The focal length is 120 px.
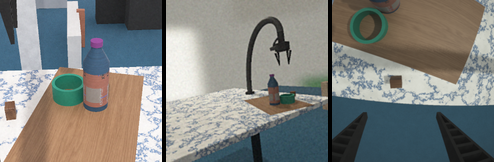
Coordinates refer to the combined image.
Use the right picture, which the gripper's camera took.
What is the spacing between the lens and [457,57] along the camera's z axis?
1.139 ft

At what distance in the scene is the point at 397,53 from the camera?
334 mm

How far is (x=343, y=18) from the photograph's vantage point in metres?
0.284

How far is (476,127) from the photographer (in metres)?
1.531

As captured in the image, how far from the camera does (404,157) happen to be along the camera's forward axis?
164.9 centimetres

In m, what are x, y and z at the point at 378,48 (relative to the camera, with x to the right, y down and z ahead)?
(-0.095, -0.091, 0.325)

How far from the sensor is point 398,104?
130.9cm

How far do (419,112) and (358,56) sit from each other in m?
1.141

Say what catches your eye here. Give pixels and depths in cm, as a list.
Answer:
- block [396, 82]: 32.4 cm

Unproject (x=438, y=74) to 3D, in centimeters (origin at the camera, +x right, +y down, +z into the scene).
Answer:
(7.5, -2.0, 36.2)

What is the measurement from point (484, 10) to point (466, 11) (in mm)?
73

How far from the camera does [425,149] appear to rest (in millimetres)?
1608

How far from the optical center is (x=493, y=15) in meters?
0.305

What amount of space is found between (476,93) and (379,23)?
389 mm
